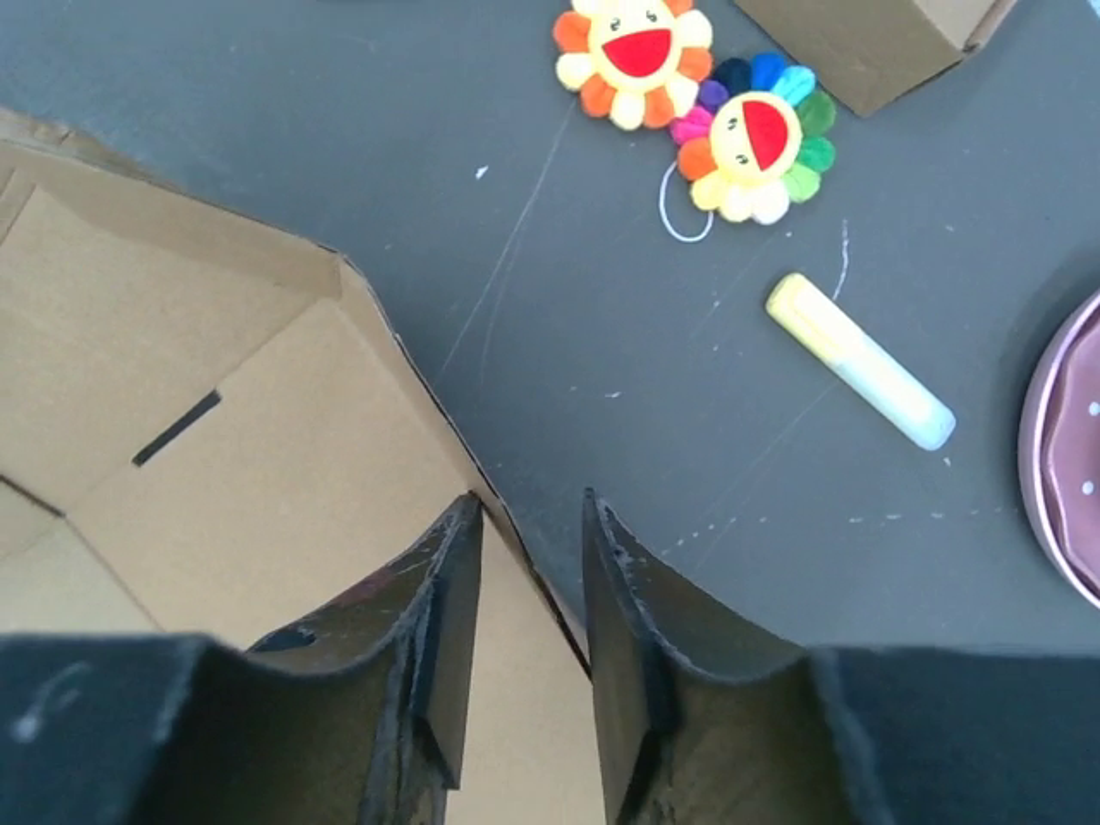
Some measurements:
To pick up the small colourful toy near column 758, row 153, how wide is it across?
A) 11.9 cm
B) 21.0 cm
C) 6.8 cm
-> C)
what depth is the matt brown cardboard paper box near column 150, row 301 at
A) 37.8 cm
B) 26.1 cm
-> B)
